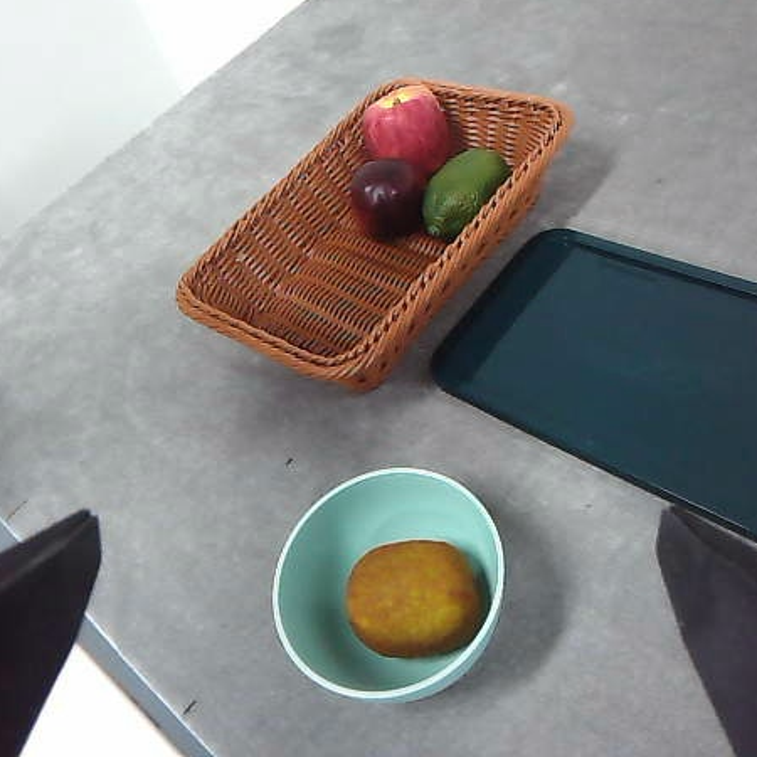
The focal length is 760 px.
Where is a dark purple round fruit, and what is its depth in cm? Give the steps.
Pixel: (386, 197)
Edges: (386, 158), (386, 239)
Size in pixels = 239 − 158 = 81 px
Physical size ≈ 6.1 cm
Depth = focal length × physical size ÷ size in pixels = 760 × 6.1 ÷ 81 = 57.2 cm
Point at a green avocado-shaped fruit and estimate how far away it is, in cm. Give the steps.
Pixel: (465, 190)
Edges: (425, 228), (494, 150)
Size in pixels = √((494 − 425)² + (228 − 150)²) = 104 px
Physical size ≈ 7.7 cm
Depth = focal length × physical size ÷ size in pixels = 760 × 7.7 ÷ 104 = 56.3 cm
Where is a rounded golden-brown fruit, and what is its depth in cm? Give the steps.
Pixel: (414, 596)
Edges: (415, 540), (415, 656)
Size in pixels = 656 − 540 = 116 px
Physical size ≈ 5.7 cm
Depth = focal length × physical size ÷ size in pixels = 760 × 5.7 ÷ 116 = 37.3 cm
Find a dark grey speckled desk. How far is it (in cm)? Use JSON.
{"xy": [165, 372], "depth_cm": 60.5}
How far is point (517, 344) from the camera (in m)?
0.518
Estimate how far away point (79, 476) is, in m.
0.559
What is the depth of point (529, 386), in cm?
49.3
